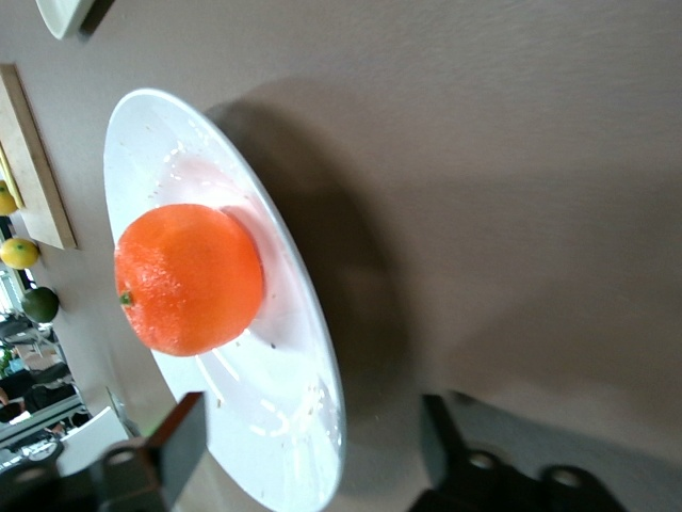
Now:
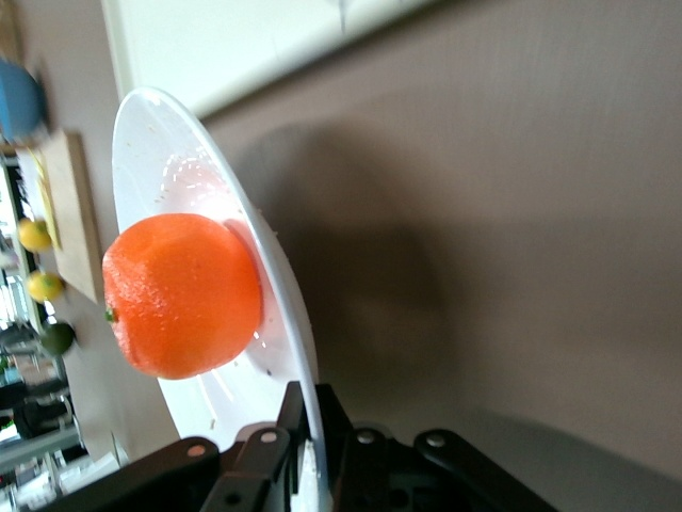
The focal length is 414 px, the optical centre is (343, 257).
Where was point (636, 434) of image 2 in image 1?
[577, 159]
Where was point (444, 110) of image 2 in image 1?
out of view
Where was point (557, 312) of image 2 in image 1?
[480, 36]
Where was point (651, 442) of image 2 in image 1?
[594, 161]
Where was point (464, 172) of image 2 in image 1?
out of view
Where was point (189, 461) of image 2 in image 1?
on the gripper
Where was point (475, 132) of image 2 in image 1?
out of view
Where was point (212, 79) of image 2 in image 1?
out of view
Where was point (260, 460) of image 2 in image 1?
on the gripper
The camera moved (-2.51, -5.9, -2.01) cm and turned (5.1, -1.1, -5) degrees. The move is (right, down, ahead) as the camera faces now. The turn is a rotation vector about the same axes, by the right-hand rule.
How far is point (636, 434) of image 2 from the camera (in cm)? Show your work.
Match in image 1: (577, 159)
Lens distortion: small
Corrected for the turn = (577, 159) rotated by (-5.1, 1.1, 5) degrees = (590, 217)
Disparity in y = 217 - 434 = -217 px
Pixels from centre = 217 - 257 = -40 px
Depth = (focal length · move down - pixels from centre · move ahead) / disparity = (414 · (-5.9) - (-40) · (-2.01)) / (-217) = (-2442.6 - 80.4) / (-217) = -2523 / (-217) = 11.6 cm
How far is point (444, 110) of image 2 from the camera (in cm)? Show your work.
Match in image 1: out of view, so can't triangulate
Depth ≈ 14.3 cm
